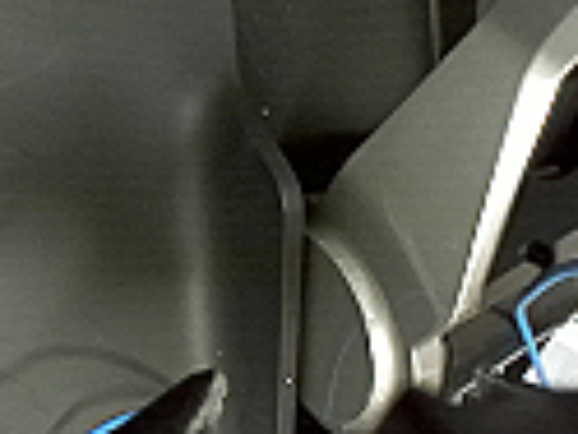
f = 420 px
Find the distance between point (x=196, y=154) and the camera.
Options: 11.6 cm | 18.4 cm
18.4 cm

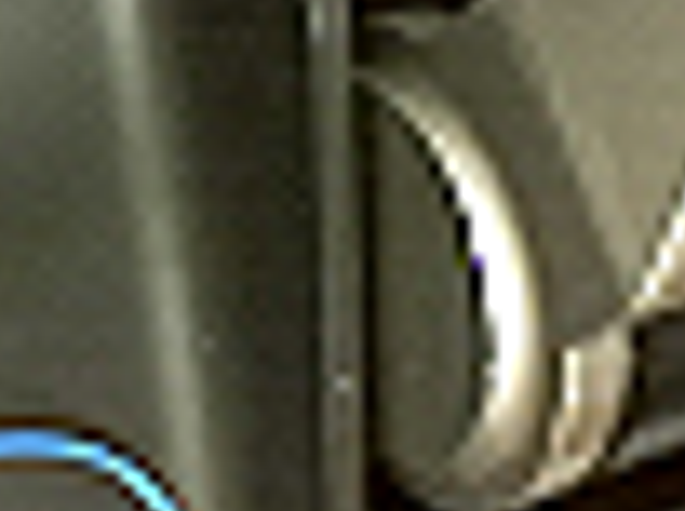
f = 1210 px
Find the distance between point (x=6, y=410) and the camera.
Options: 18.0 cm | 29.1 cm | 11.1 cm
29.1 cm

